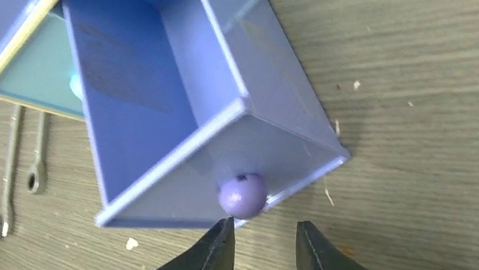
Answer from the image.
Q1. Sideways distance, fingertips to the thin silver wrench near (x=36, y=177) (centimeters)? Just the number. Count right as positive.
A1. -20.1

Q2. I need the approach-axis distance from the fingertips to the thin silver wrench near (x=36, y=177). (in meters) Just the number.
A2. 0.127

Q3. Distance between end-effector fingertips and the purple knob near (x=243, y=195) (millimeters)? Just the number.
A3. 18

